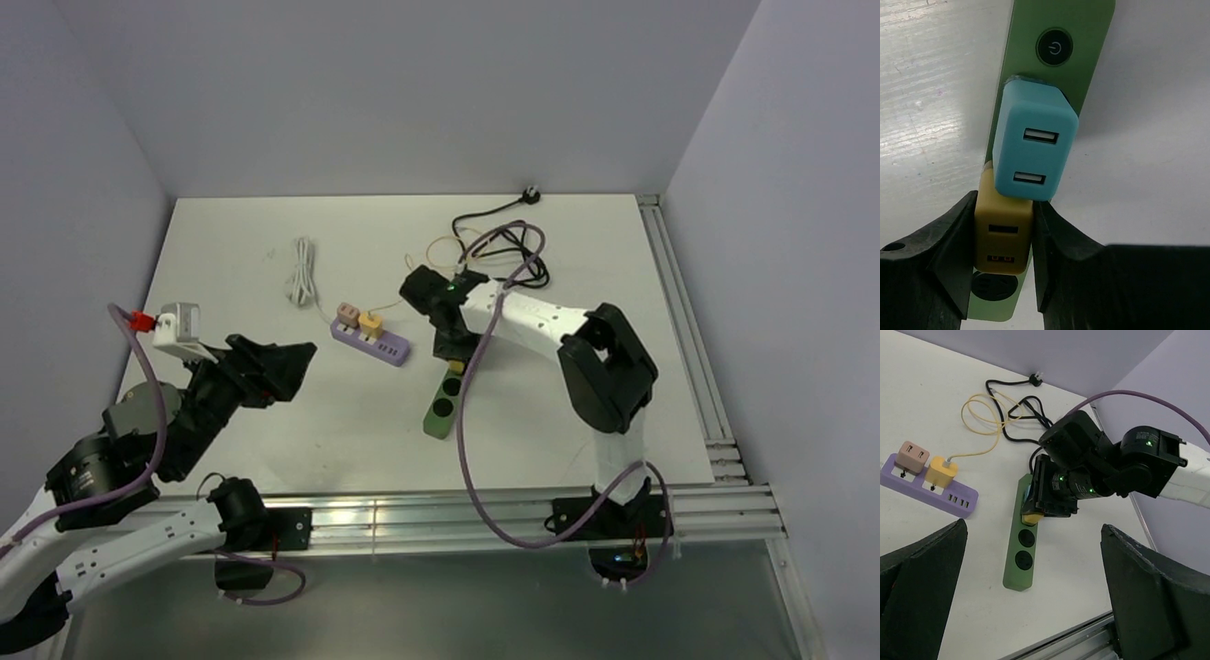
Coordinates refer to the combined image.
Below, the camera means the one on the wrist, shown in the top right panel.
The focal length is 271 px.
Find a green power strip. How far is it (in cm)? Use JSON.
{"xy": [1091, 28], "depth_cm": 11.8}
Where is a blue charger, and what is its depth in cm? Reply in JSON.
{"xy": [1033, 148], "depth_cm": 10.1}
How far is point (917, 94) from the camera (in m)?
0.153
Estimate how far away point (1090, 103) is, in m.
0.162
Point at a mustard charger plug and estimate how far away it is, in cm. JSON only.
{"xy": [1003, 237], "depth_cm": 8.4}
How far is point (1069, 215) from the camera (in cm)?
20.4
